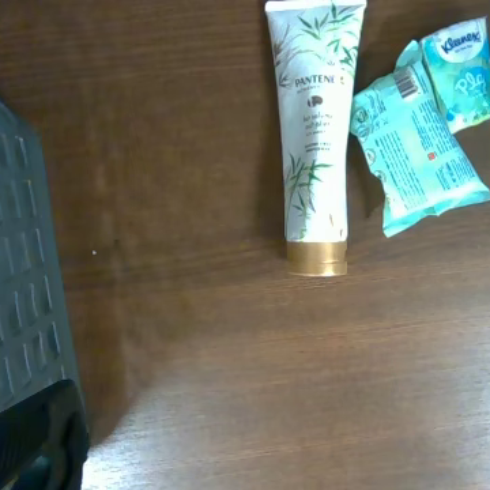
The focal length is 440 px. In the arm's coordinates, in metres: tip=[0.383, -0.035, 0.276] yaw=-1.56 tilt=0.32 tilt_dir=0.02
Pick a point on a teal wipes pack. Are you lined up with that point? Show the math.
Teal wipes pack: at (419, 165)
Going straight down, the gripper lands at: (304, 249)
Error right in the picture ≈ 0.085 m
Error up in the picture ≈ 0.062 m
Picture right, in the arm's axes = (cos(yaw), sin(yaw)) = (cos(-1.56), sin(-1.56)) = (0.011, -1.000)
Picture up, in the arm's axes = (-sin(yaw), cos(yaw)) = (1.000, 0.011)
Move = error right × picture right + error up × picture up = 0.085 × (0.011, -1.000) + 0.062 × (1.000, 0.011) = (0.063, -0.084) m
New position = tip + move = (0.383, -0.035) + (0.063, -0.084) = (0.446, -0.119) m
Distance to move = √(0.063² + (-0.084)²) = 0.105 m
Lined up (within 0.02 m)? 0.105 ≥ 0.02, so no
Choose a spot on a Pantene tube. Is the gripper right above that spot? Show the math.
Pantene tube: at (313, 25)
Going straight down, the gripper lands at: (304, 249)
Error right in the picture ≈ 0.005 m
Error up in the picture ≈ 0.166 m
Picture right, in the arm's axes = (cos(yaw), sin(yaw)) = (cos(-1.56), sin(-1.56)) = (0.011, -1.000)
Picture up, in the arm's axes = (-sin(yaw), cos(yaw)) = (1.000, 0.011)
Move = error right × picture right + error up × picture up = 0.005 × (0.011, -1.000) + 0.166 × (1.000, 0.011) = (0.166, -0.003) m
New position = tip + move = (0.383, -0.035) + (0.166, -0.003) = (0.549, -0.038) m
Distance to move = √(0.166² + (-0.003)²) = 0.166 m
Lined up (within 0.02 m)? 0.166 ≥ 0.02, so no
